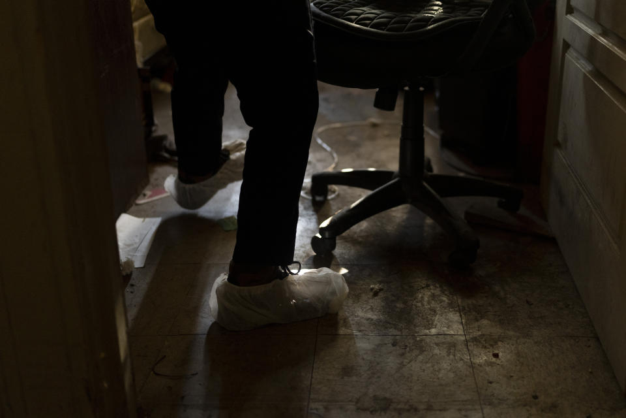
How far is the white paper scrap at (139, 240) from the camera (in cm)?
164.2
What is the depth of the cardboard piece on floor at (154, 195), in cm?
190.1
